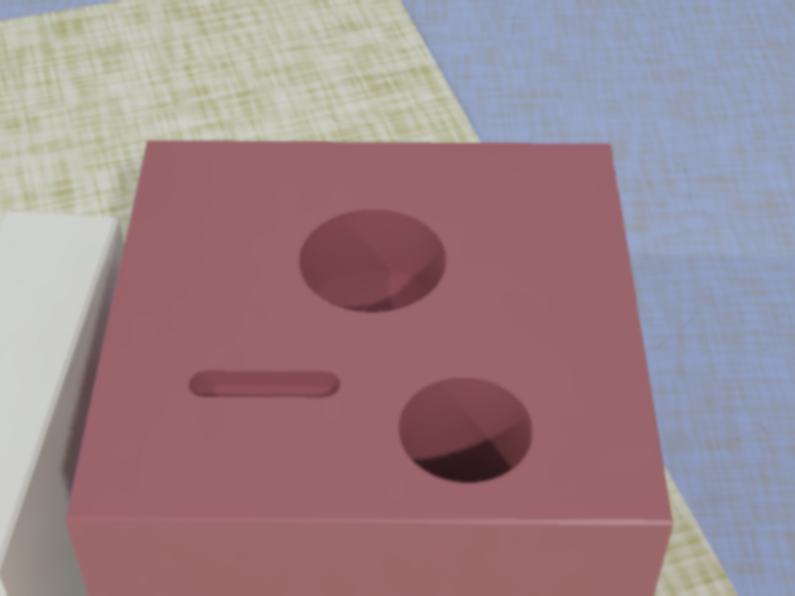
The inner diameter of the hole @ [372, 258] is 0.03m.
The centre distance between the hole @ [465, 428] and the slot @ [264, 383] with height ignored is 0.03m.
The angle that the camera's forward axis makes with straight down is 44 degrees.
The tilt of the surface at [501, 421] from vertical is 0 degrees.
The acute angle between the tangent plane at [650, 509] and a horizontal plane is 0 degrees.
